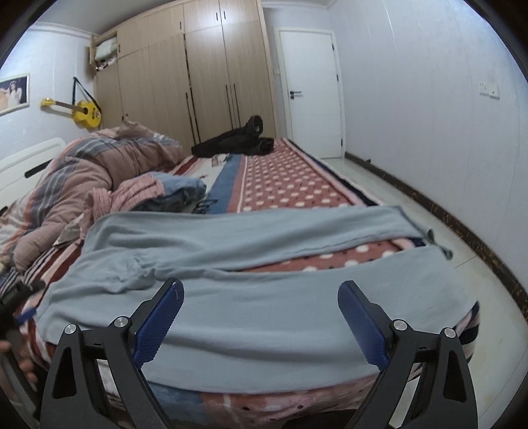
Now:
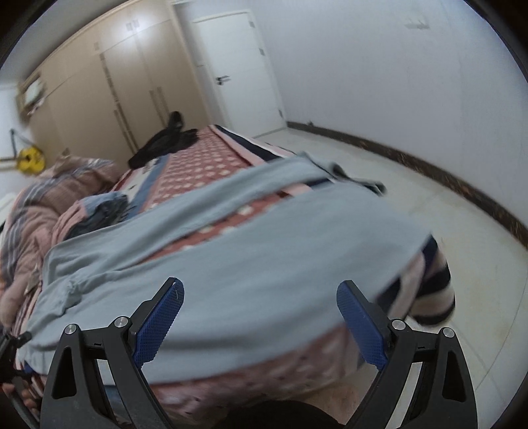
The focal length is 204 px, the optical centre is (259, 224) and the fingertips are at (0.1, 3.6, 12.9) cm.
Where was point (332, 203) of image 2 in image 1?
[429, 262]
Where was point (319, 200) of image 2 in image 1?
[421, 257]
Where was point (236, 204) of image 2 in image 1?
[353, 239]
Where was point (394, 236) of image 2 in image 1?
[459, 295]
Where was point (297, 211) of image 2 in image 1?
[409, 262]
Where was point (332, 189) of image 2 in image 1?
[427, 249]
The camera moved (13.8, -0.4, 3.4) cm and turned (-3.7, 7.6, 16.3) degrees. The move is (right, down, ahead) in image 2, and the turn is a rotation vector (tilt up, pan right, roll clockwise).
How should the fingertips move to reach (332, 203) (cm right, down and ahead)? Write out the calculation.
In image 1: (429, 262)
Lens distortion: too large to triangulate
Estimated depth ≈ 21.0 cm
Right of the camera ≈ 7.9 cm
Down from the camera ≈ -2.3 cm
Offset = (right, down, depth) - fingertips = (7.9, -2.3, 21.0) - (0.1, 3.6, 12.9) = (7.8, -5.9, 8.1) cm
If I closed now, would that point be between the fingertips? no
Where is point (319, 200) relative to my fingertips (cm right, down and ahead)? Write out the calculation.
In image 1: (421, 257)
Lens distortion: too large to triangulate
Estimated depth ≈ 21.6 cm
Right of the camera ≈ 6.5 cm
Down from the camera ≈ -2.6 cm
Offset = (right, down, depth) - fingertips = (6.5, -2.6, 21.6) - (0.1, 3.6, 12.9) = (6.4, -6.2, 8.7) cm
If I closed now, would that point be between the fingertips? no
